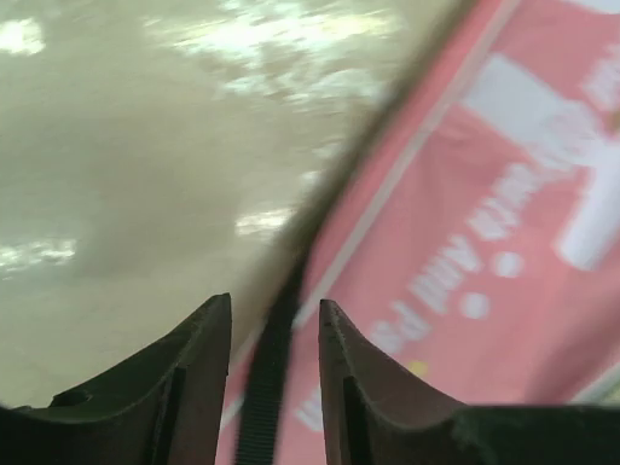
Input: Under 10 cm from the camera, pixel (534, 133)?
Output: No.
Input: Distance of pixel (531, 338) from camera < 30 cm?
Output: Yes.
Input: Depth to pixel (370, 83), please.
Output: 22.9 cm.
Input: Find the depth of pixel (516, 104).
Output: 22.3 cm.
